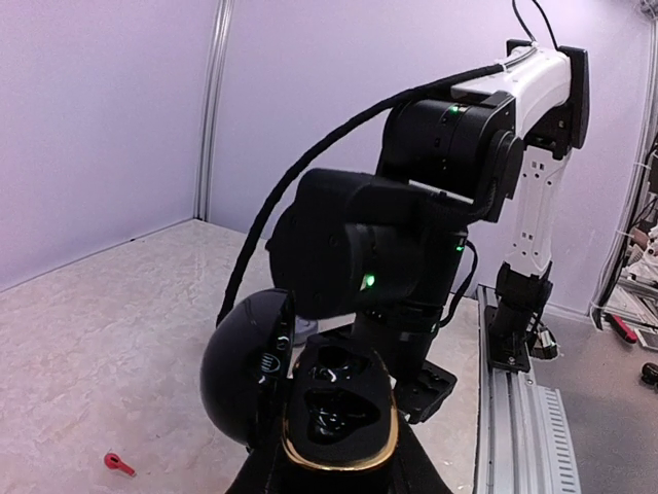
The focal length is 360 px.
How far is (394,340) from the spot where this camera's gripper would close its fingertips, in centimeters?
13.3

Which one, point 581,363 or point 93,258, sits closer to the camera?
point 581,363

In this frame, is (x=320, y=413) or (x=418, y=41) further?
(x=418, y=41)

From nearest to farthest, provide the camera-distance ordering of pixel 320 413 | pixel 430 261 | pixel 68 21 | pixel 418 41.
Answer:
pixel 320 413 < pixel 430 261 < pixel 68 21 < pixel 418 41

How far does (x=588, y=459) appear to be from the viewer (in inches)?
11.93

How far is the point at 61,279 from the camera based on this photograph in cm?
49.8

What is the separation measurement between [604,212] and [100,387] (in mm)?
920

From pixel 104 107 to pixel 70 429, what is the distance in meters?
0.58

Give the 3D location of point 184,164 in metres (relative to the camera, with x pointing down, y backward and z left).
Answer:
(-0.210, -0.849, 0.366)

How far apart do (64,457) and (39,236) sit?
1.485 feet

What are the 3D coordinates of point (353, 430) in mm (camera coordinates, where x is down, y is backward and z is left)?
(36, -65, -5)

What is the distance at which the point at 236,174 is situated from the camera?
2.965 ft

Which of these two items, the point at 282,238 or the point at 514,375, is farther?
the point at 514,375

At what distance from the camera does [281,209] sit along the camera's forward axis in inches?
34.45

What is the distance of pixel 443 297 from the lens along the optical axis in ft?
0.71

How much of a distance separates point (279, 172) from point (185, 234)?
267mm

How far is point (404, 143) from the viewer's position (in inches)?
8.30

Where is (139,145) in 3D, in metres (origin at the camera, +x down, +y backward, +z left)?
(-0.221, -0.691, 0.412)

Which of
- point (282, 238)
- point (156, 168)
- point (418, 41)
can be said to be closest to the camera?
point (282, 238)

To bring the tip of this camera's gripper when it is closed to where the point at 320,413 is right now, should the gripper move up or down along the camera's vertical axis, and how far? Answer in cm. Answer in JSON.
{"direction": "up", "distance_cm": 1.7}

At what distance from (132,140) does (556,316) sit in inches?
38.36

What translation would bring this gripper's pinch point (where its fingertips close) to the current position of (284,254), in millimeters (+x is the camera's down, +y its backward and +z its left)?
(-47, -81, 23)

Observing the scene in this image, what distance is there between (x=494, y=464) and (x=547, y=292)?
0.29 meters

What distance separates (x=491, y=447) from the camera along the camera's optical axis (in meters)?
0.33

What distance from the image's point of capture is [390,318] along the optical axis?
0.22 meters

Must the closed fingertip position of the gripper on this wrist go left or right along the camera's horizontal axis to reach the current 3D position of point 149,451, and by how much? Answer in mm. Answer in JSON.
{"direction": "left", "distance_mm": 168}

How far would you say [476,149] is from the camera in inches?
6.97
